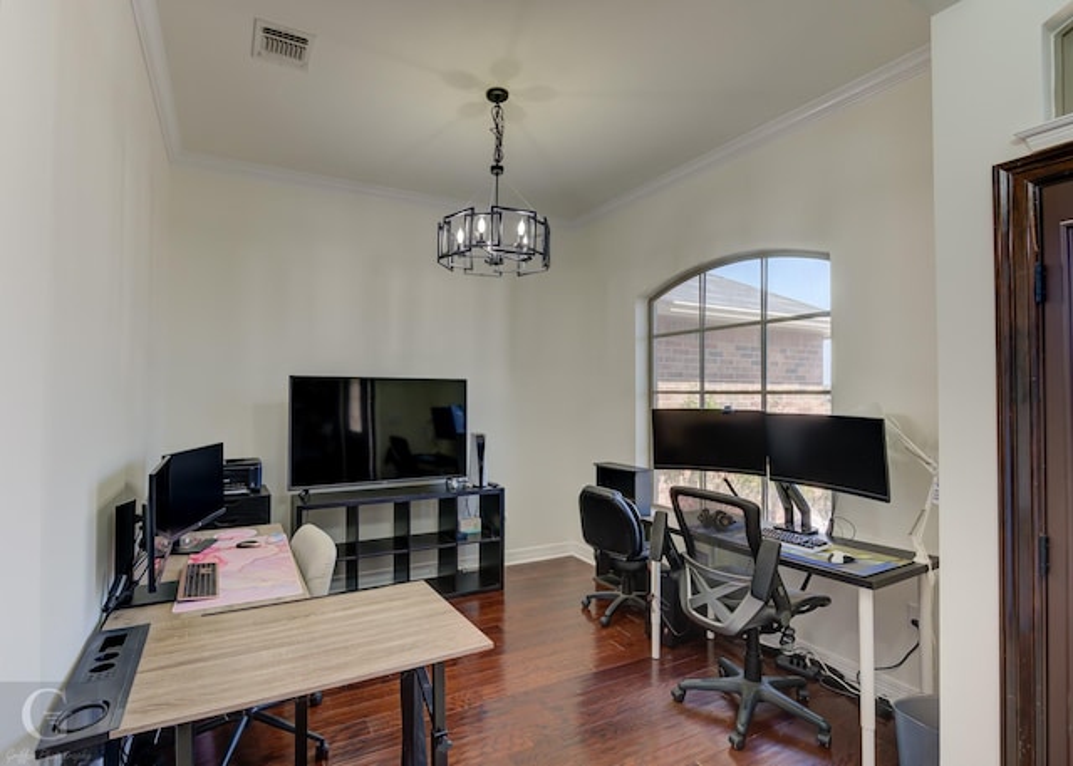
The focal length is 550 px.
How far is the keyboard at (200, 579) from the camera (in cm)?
216.4
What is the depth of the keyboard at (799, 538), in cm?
281.6
